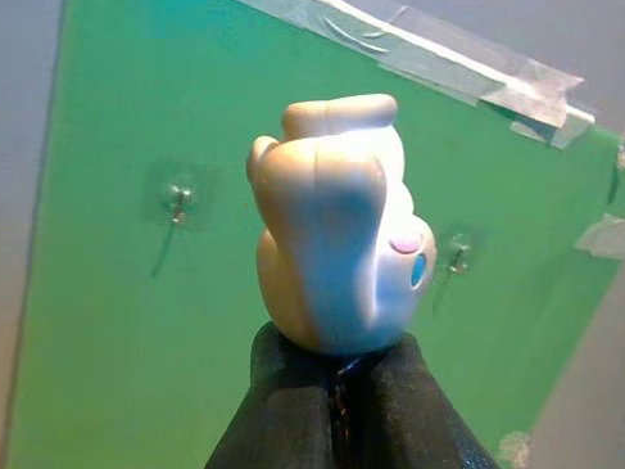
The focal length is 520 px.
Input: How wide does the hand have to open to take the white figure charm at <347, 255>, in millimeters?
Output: approx. 23 millimeters
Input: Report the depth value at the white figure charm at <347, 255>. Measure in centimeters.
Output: approx. 6.9 centimeters
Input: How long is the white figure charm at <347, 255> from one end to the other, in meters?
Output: approx. 0.036 meters
